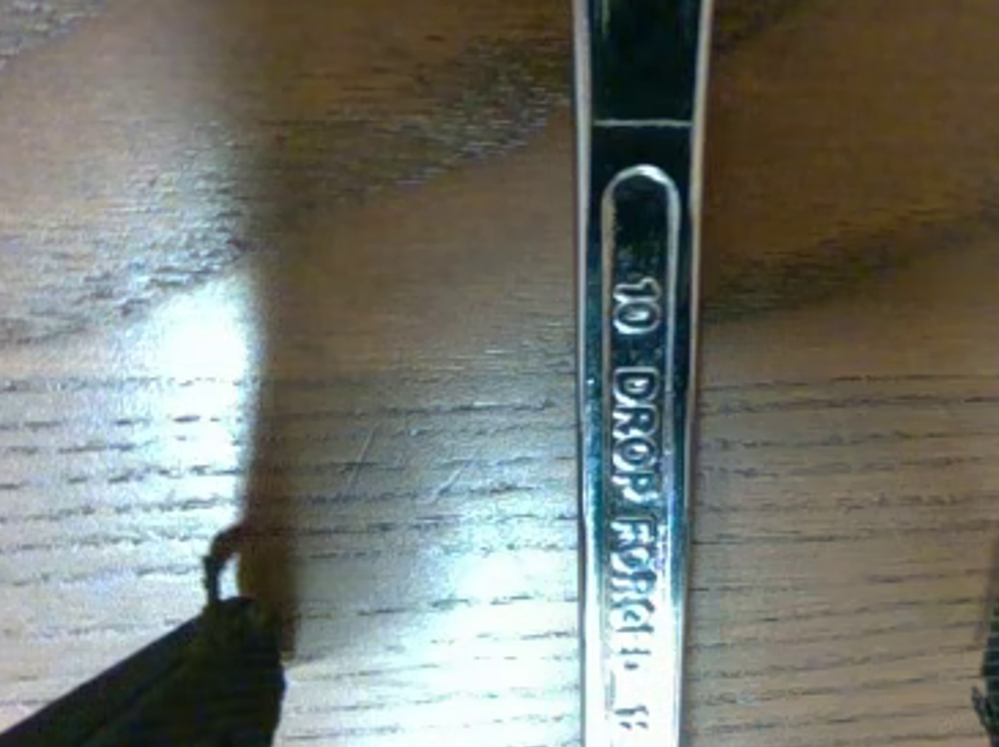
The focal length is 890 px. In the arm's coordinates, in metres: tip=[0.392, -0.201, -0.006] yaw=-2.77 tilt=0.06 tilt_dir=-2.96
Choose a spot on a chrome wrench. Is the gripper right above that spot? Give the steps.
Chrome wrench: at (636, 597)
Where the gripper would land: (622, 672)
Error right in the picture ≈ 0.001 m
Error up in the picture ≈ 0.013 m
Picture right, in the arm's axes = (cos(yaw), sin(yaw)) = (cos(-2.77), sin(-2.77)) = (-0.932, -0.363)
Picture up, in the arm's axes = (-sin(yaw), cos(yaw)) = (0.363, -0.932)
Move = error right · picture right + error up · picture up = 0.001 · (-0.932, -0.363) + 0.013 · (0.363, -0.932) = (0.004, -0.012) m
Goal = tip + move = (0.392, -0.201) + (0.004, -0.012) = (0.396, -0.213) m
Distance to move = √(0.004² + (-0.012)²) = 0.013 m
Lined up (within 0.02 m)? 0.013 < 0.02, so yes
